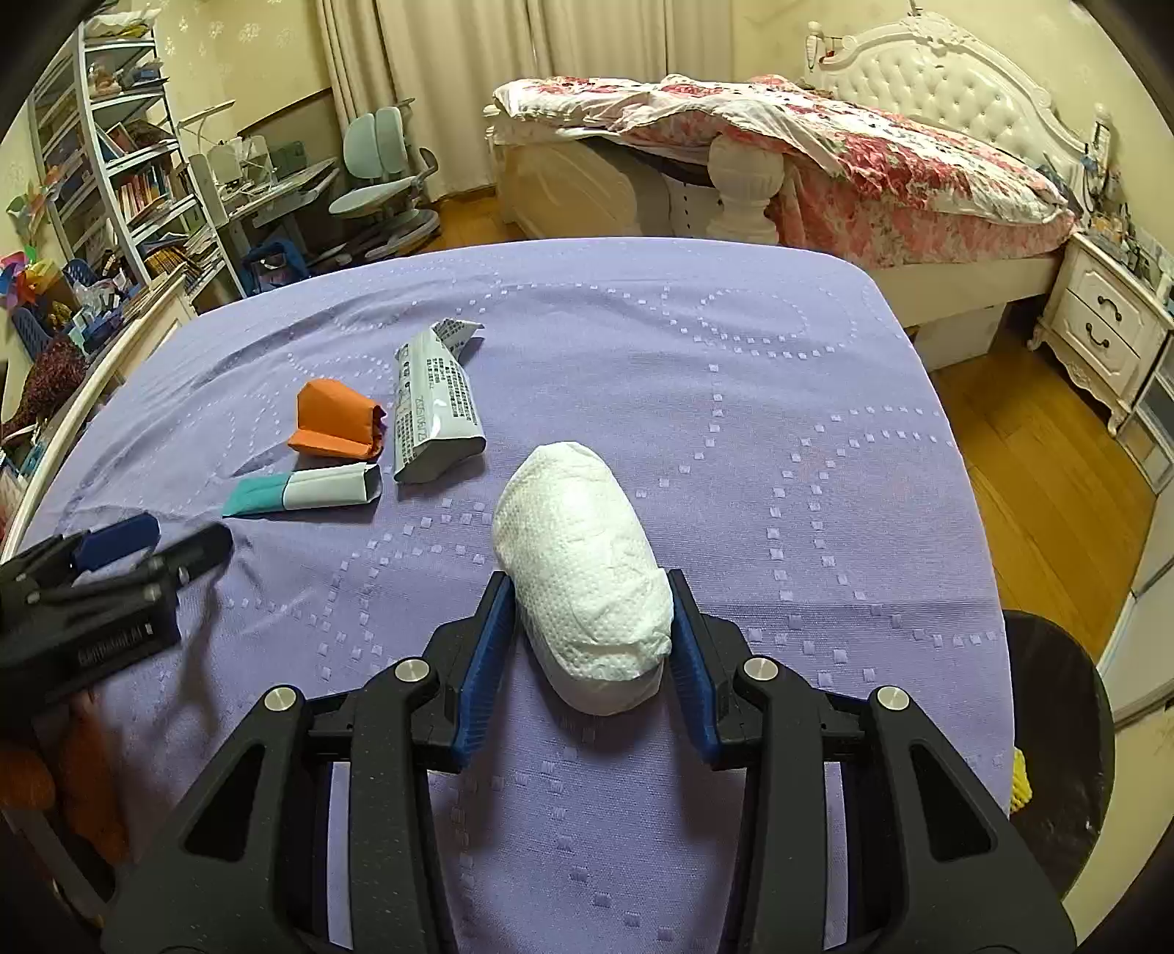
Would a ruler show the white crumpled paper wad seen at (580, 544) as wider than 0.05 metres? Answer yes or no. no
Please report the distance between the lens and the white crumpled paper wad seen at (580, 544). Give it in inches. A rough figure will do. I'd say 4 inches.
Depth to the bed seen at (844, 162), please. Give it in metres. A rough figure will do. The camera is 0.40 metres from the bed seen at (844, 162).
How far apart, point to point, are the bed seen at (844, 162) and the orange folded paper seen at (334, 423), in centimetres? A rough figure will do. Estimated: 61 centimetres.
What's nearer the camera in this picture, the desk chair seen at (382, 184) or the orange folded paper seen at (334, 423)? the orange folded paper
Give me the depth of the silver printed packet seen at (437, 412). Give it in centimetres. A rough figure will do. 16 centimetres.
